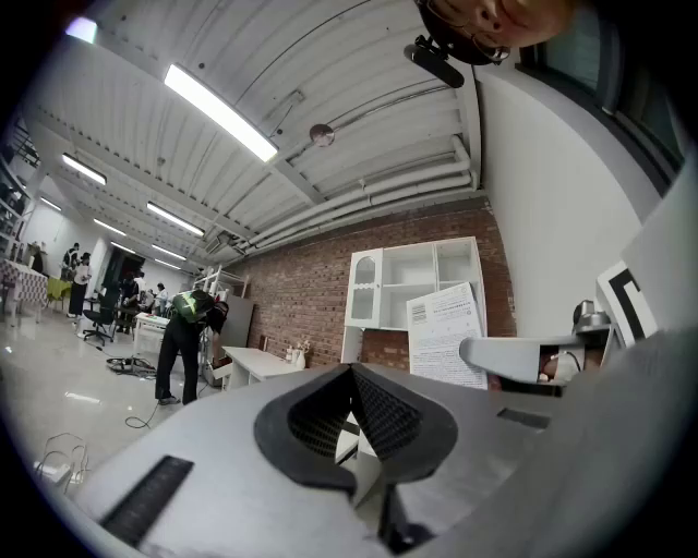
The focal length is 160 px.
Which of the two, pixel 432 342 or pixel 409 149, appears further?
pixel 409 149

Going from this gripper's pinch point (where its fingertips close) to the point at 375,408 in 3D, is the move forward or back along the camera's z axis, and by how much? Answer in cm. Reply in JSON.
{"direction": "back", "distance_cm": 3.1}

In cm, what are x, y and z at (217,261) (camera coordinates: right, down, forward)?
(-385.8, -50.0, 409.0)

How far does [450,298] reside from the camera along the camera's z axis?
17.1cm

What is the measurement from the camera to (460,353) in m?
0.139

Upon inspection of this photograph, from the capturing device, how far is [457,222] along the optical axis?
139.3 cm

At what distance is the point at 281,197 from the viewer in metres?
2.199

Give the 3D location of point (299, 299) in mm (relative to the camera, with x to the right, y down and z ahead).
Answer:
(-671, 288, 2170)

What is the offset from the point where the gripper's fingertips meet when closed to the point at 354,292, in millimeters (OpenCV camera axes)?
(42, 69, 1258)

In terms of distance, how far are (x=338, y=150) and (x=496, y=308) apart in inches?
81.93

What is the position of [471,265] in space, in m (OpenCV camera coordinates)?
(0.929, -0.096, 1.080)

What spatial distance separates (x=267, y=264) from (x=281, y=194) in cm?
137.5

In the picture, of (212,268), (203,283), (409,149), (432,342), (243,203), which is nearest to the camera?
(432,342)

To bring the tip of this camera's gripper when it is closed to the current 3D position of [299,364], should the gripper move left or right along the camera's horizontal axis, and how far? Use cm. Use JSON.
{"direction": "left", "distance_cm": 55.6}

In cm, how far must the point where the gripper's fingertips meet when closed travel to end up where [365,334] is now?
151.6

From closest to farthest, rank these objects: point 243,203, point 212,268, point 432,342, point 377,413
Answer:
point 377,413 < point 432,342 < point 243,203 < point 212,268

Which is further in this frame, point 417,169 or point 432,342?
point 417,169

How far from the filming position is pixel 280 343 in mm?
2102

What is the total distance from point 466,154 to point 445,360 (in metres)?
1.699

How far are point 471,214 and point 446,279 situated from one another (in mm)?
760

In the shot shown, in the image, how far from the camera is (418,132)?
1185 millimetres

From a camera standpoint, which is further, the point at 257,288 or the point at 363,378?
the point at 257,288

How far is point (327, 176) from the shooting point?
1.817 metres

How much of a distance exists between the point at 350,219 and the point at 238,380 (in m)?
2.549

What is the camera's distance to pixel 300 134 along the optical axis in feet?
4.246

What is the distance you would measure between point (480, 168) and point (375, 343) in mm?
1993

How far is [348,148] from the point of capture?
4.754 ft
